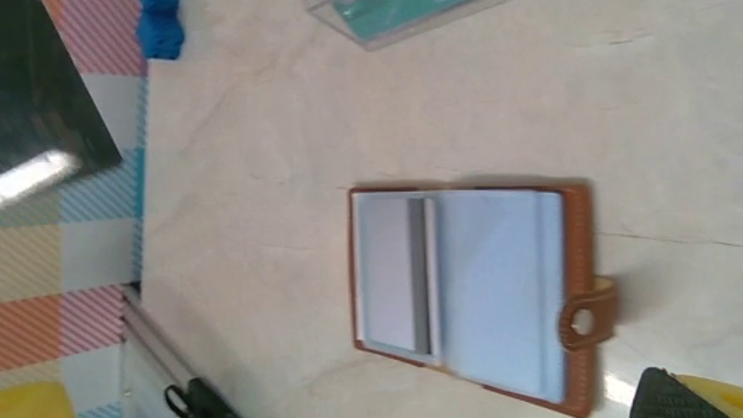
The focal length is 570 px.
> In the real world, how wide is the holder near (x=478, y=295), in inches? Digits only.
4.0
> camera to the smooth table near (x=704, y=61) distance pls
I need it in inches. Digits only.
8.3
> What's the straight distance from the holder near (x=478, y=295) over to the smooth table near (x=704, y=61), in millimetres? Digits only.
141
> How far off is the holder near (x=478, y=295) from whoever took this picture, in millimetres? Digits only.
284
